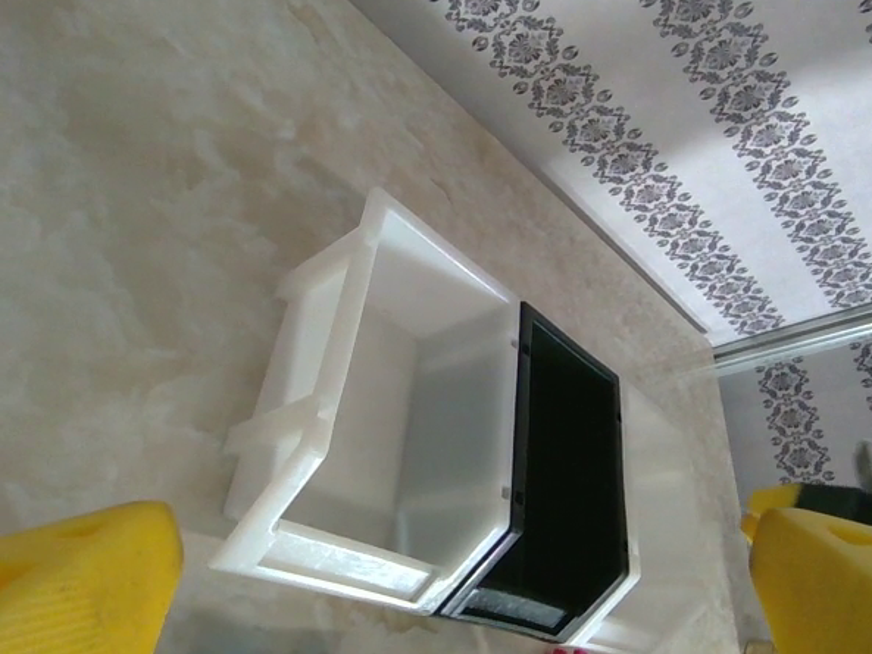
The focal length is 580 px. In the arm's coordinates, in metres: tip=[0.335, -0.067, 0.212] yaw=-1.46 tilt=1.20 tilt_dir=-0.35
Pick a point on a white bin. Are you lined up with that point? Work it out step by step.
White bin: pixel (371, 488)
Going straight down, the gripper lands at: (48, 597)
Offset right in the picture ≈ 0.140 m
Offset up in the picture ≈ 0.068 m
Picture right, in the arm's axes = (cos(yaw), sin(yaw)) = (cos(-1.46), sin(-1.46)) = (0.111, -0.994)
Picture up, in the arm's axes = (-sin(yaw), cos(yaw)) = (0.994, 0.111)
Move = offset right * picture right + offset up * picture up = 0.140 * (0.111, -0.994) + 0.068 * (0.994, 0.111) = (0.083, -0.132) m
New position = tip + move = (0.335, -0.067) + (0.083, -0.132) = (0.418, -0.199) m
Length of the move = sqrt(0.083^2 + (-0.132)^2) = 0.156 m
Lined up (within 0.02 m)? 0.156 >= 0.02, so no
